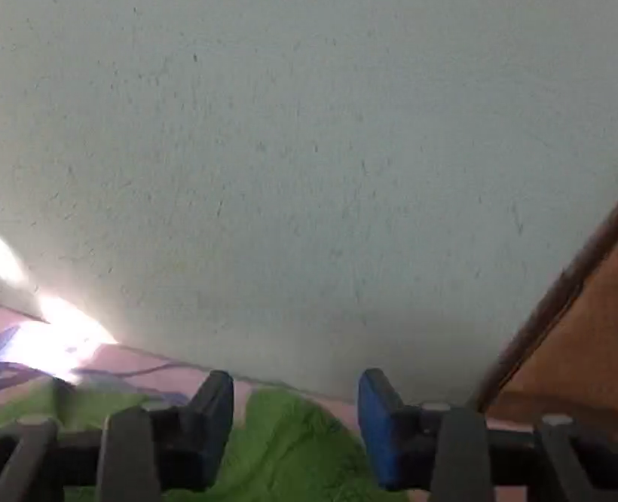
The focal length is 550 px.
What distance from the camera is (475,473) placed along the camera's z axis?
0.241 feet

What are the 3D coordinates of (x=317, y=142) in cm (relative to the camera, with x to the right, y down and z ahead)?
(0.3, -4.3, 21.9)

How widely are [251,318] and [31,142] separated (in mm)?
140

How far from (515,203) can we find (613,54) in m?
0.071

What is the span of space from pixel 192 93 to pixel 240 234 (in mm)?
67

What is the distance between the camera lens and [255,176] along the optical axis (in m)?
0.233

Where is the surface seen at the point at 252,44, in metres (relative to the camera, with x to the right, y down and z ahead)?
(-0.021, -0.078, 0.202)

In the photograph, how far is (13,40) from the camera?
8.61 inches

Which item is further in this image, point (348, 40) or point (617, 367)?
point (617, 367)

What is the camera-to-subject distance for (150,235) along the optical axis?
0.860ft

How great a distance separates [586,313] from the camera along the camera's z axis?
22.1 cm

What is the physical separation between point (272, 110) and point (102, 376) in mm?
164

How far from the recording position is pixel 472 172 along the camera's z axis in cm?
21.1

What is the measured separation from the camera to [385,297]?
25.2 cm

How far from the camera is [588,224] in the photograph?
20.9 cm

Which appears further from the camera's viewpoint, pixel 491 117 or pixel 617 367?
pixel 617 367

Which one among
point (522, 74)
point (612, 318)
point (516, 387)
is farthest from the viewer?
point (516, 387)

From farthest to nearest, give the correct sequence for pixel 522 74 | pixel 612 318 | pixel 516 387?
pixel 516 387 → pixel 612 318 → pixel 522 74

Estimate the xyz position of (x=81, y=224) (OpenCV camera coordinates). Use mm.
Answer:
(-115, -13, 268)

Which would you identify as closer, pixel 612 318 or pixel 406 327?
pixel 612 318

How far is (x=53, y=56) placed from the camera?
0.220m

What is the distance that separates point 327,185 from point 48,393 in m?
0.170

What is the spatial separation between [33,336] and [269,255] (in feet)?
0.503
